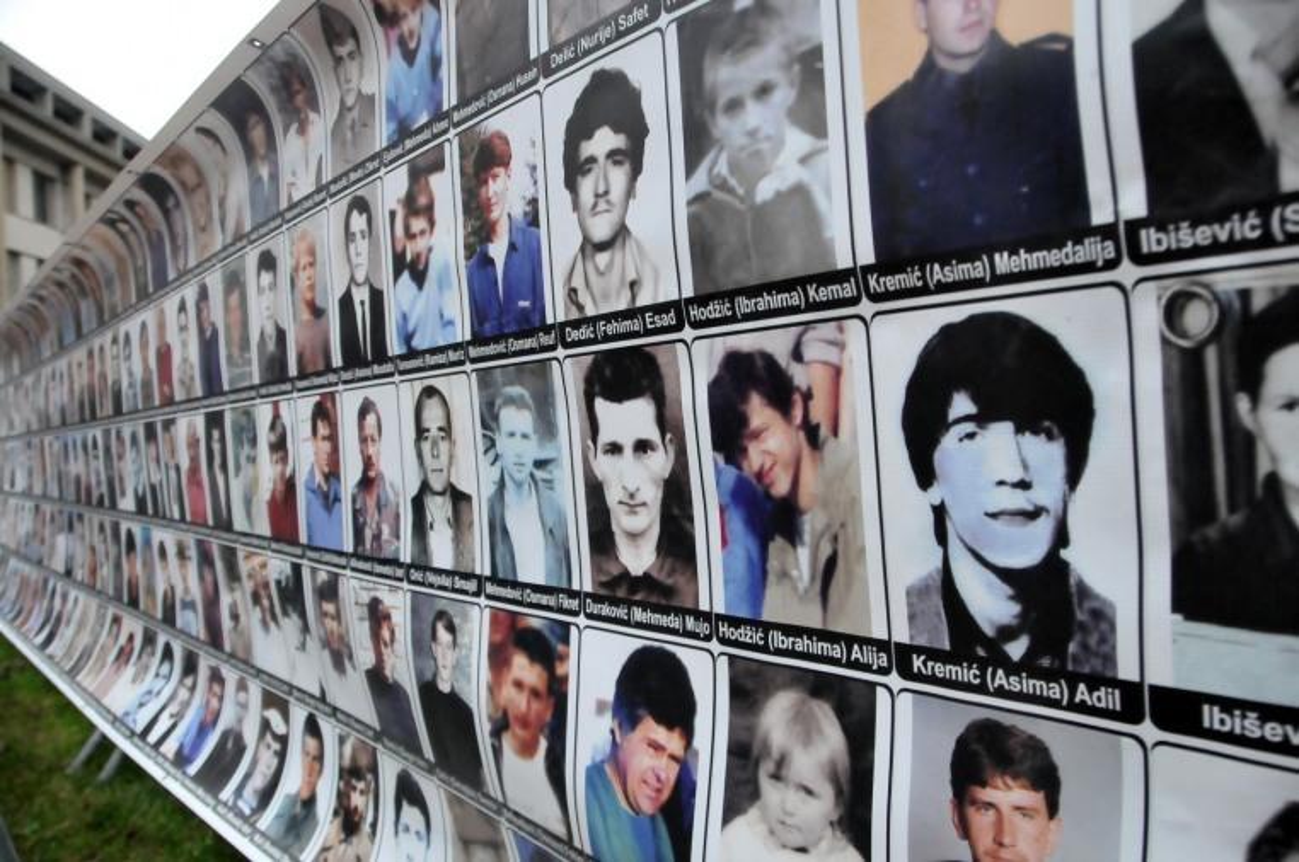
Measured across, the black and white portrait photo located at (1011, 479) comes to 190 millimetres.
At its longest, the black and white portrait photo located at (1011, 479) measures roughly 277 millimetres.
